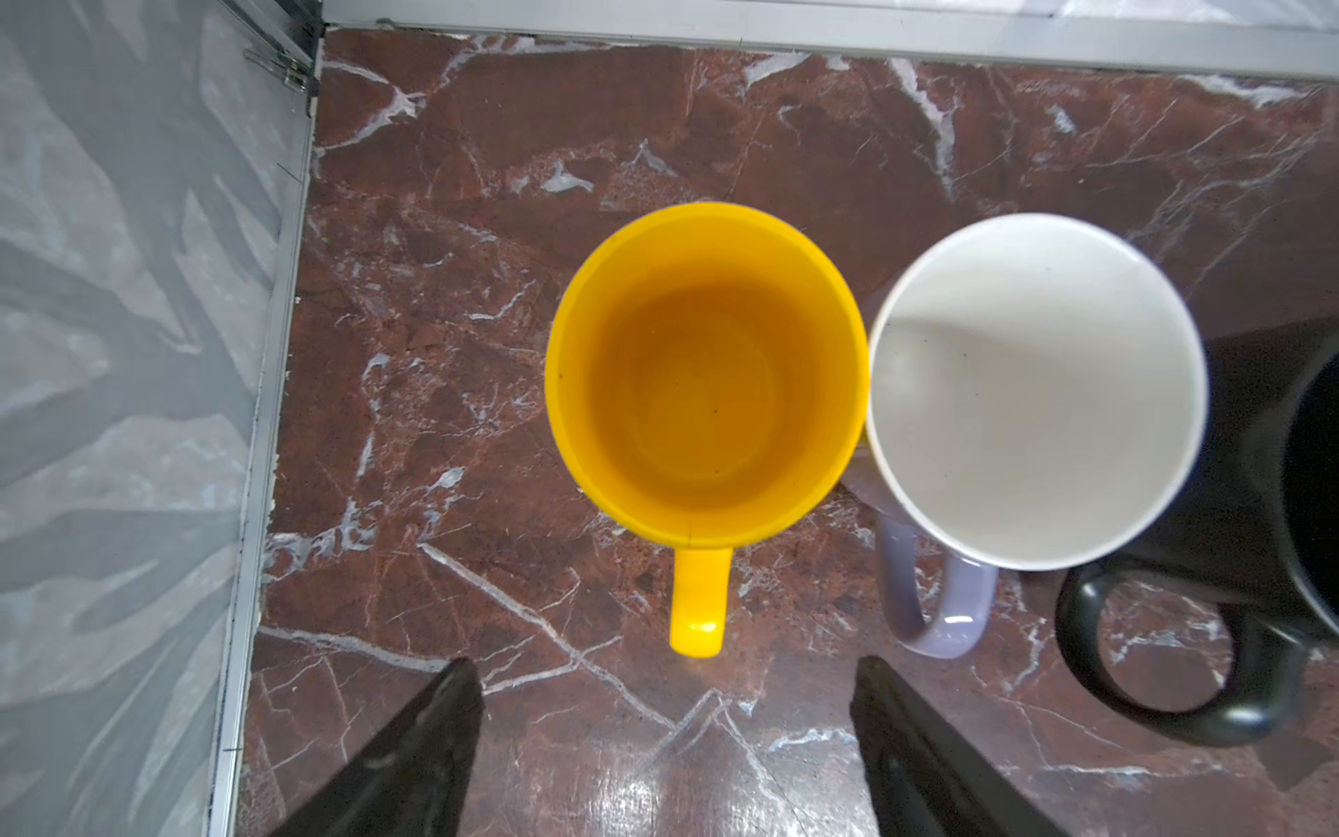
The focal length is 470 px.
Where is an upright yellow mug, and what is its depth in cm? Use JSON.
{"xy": [706, 377], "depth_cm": 20.8}
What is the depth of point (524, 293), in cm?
22.2
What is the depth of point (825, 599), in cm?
20.9
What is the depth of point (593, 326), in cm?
13.5
